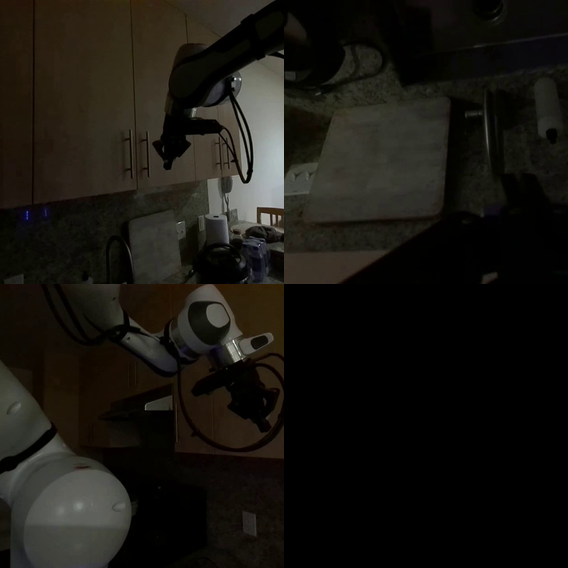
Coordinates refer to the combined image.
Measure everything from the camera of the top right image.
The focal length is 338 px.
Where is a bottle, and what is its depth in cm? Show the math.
Position in the image: (547, 103)
Edges: (535, 112), (560, 108)
Span in pixels = √((560 − 535)² + (112 − 108)²) = 25 px
Actual span ≈ 6.2 cm
Depth = focal length × actual span ÷ span in pixels = 338 × 6.2 ÷ 25 = 83.8 cm
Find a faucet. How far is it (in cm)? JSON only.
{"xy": [492, 128], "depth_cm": 66.9}
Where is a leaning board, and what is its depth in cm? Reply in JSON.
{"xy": [384, 160], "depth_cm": 92.5}
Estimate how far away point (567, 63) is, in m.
0.900
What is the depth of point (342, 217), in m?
0.857
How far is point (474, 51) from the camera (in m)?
1.027
